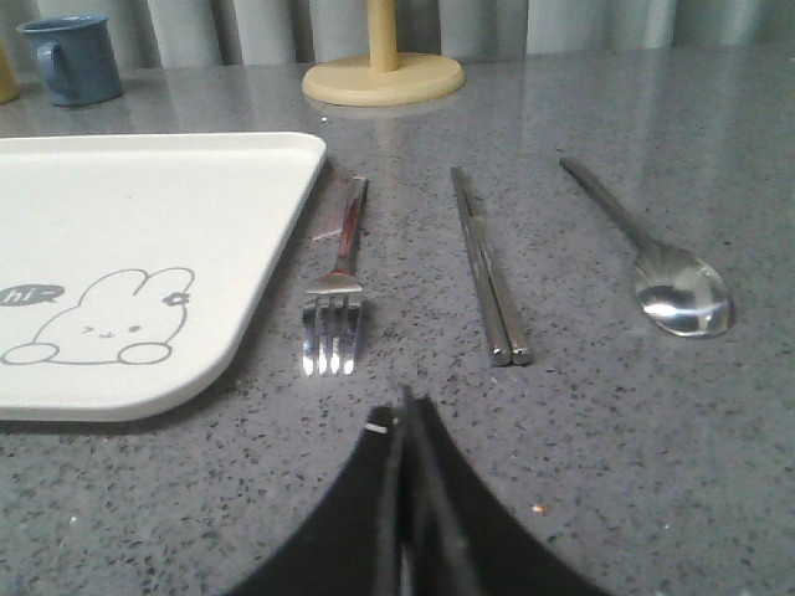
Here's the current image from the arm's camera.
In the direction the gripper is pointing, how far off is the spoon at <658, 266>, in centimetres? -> It's 15.8cm.
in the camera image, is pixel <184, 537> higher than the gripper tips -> No.
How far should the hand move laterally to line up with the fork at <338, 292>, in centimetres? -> Roughly 2.6cm left.
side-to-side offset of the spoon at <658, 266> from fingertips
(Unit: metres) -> Something like 0.112m right.
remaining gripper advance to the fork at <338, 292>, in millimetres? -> Estimated 132mm.
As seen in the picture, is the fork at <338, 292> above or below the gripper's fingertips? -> The fork at <338, 292> appears above the gripper's fingertips in the picture.
